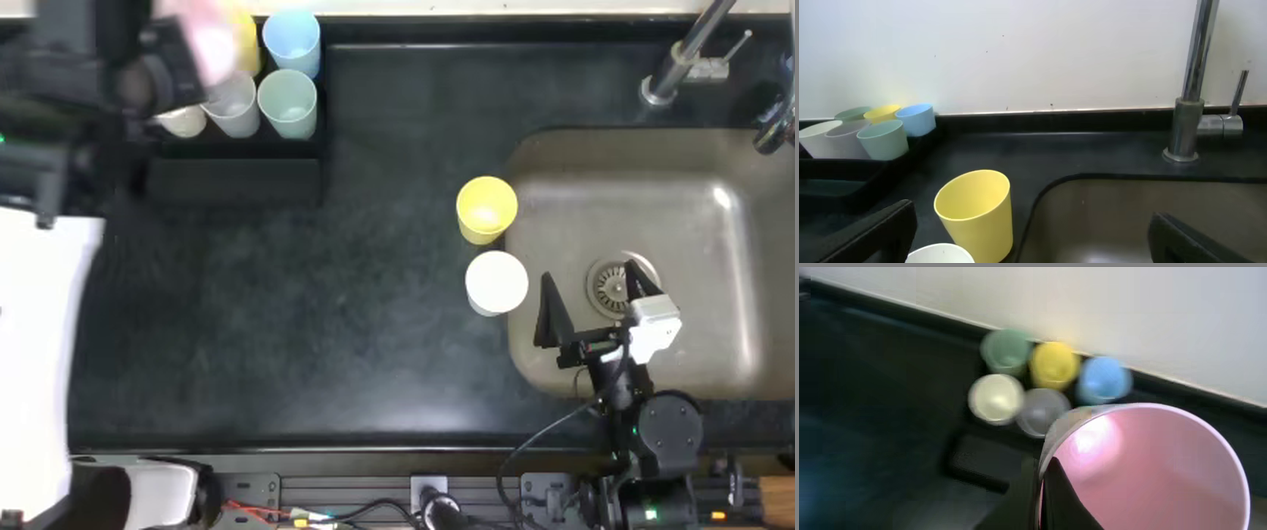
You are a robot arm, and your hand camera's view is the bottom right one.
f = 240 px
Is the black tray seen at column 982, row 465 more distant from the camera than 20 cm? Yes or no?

yes

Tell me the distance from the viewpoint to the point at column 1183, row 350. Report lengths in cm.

39.1 cm

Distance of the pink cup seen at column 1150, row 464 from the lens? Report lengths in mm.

132 mm

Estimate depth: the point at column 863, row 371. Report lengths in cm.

46.3 cm

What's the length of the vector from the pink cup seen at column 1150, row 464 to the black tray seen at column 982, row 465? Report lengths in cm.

33.0 cm

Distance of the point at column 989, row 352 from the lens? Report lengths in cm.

42.8 cm

